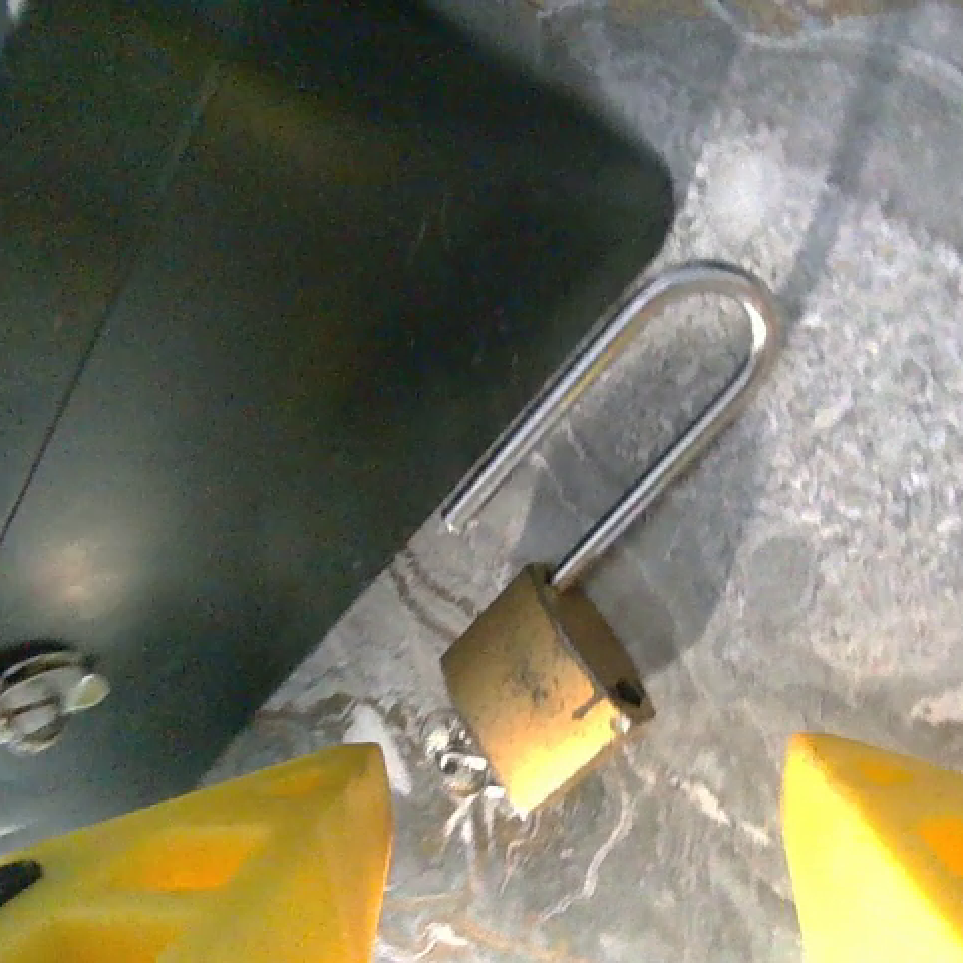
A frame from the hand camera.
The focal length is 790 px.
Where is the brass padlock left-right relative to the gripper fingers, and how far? left 0.2 inches
